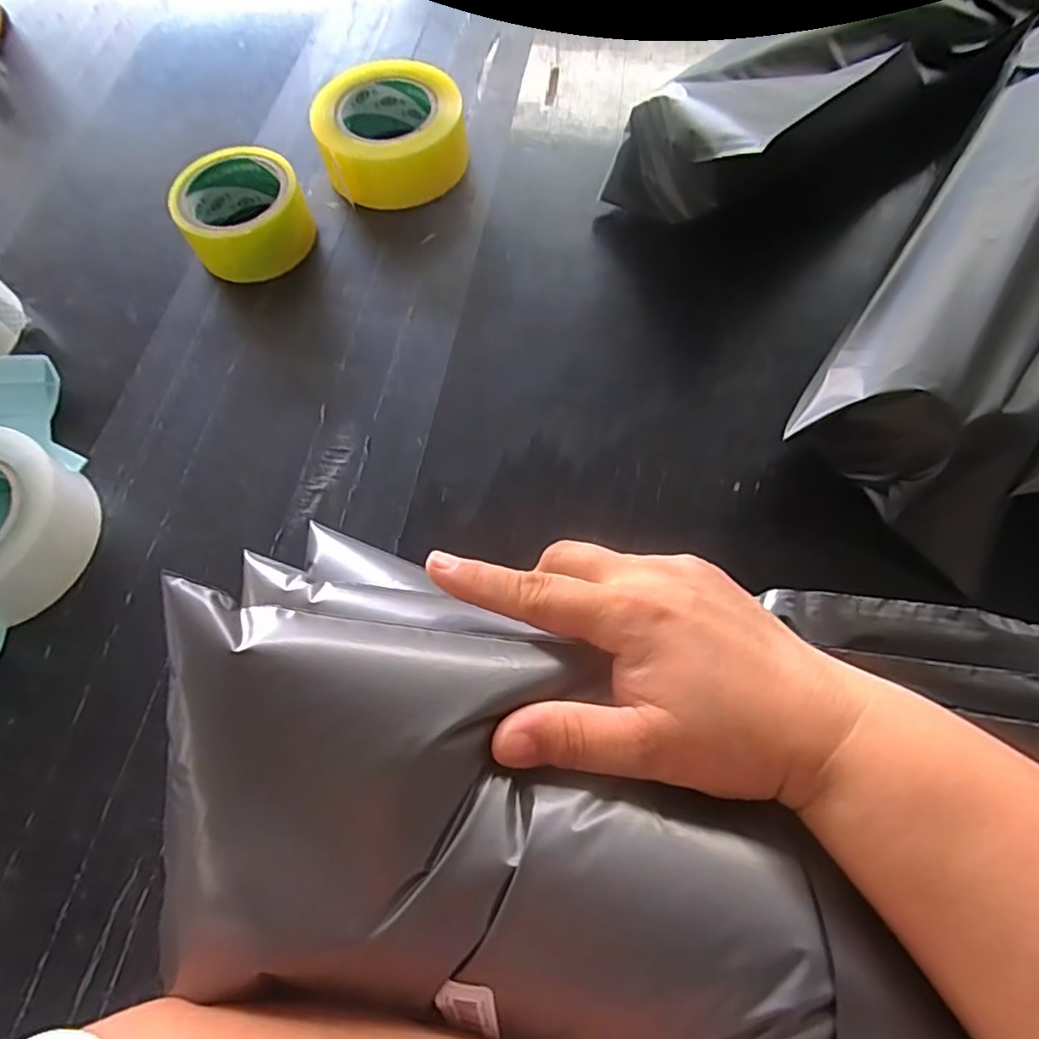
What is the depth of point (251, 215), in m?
0.453
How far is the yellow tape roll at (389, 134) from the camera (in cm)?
51.1
